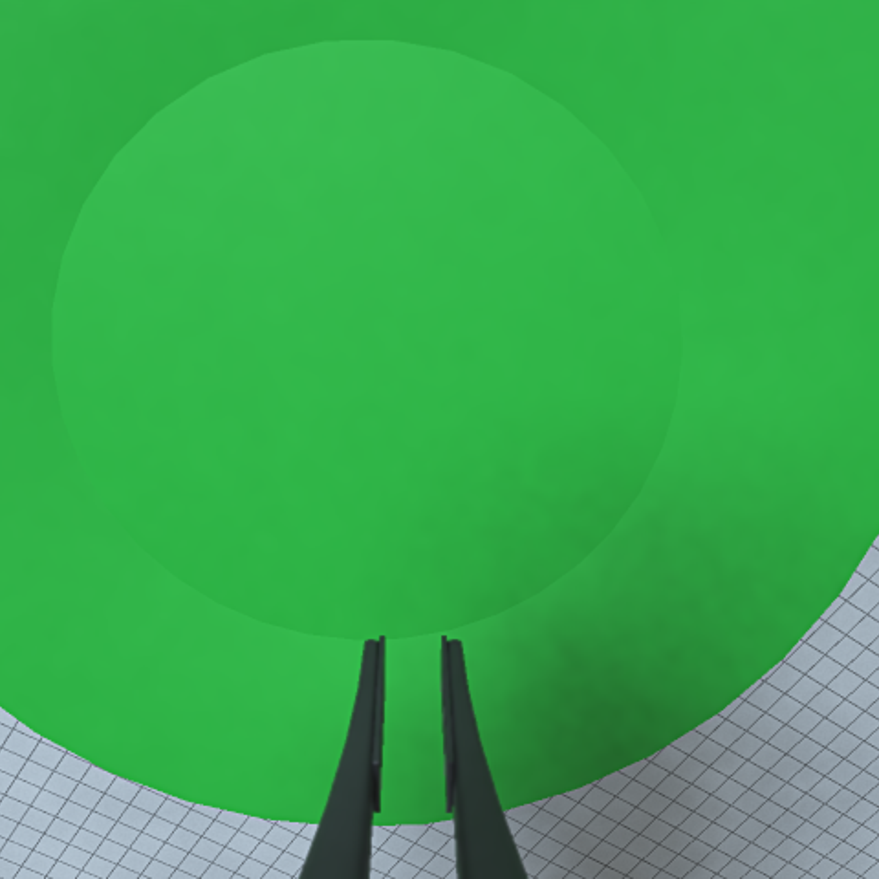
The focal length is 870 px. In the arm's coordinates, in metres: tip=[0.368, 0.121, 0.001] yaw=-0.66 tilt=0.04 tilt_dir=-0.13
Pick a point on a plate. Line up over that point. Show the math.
Plate: pixel (372, 363)
Where the gripper would land: (400, 413)
Gap right in the picture ≈ -0.007 m
Gap up in the picture ≈ 0.012 m
Picture right, in the arm's axes = (cos(yaw), sin(yaw)) = (cos(-0.66), sin(-0.66)) = (0.790, -0.613)
Picture up, in the arm's axes = (-sin(yaw), cos(yaw)) = (0.613, 0.790)
Move = gap right * picture right + gap up * picture up = -0.007 * (0.790, -0.613) + 0.012 * (0.613, 0.790) = (0.002, 0.014) m
Target = tip + move = (0.368, 0.121) + (0.002, 0.014) = (0.370, 0.135) m
Length of the move = sqrt(0.002^2 + 0.014^2) = 0.014 m
Already lined up (within 0.02 m)? 0.014 < 0.02, so yes
